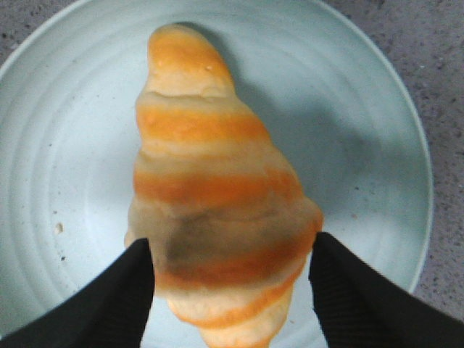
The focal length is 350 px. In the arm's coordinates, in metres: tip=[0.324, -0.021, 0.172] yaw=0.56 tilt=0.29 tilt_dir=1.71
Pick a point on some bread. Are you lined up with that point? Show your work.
Bread: at (226, 217)
Going straight down, the gripper lands at: (233, 251)
Error right in the image ≈ -0.002 m
Error up in the image ≈ 0.012 m
Image right, in the arm's axes = (cos(yaw), sin(yaw)) = (cos(0.56), sin(0.56)) = (0.847, 0.531)
Image up, in the arm's axes = (-sin(yaw), cos(yaw)) = (-0.531, 0.847)
Move = error right × image right + error up × image up = -0.002 × (0.847, 0.531) + 0.012 × (-0.531, 0.847) = (-0.008, 0.009) m
New position = tip + move = (0.324, -0.021) + (-0.008, 0.009) = (0.316, -0.012) m
Distance to move = √((-0.008)² + 0.009²) = 0.012 m
Lined up (within 0.02 m)? 0.012 < 0.02, so yes
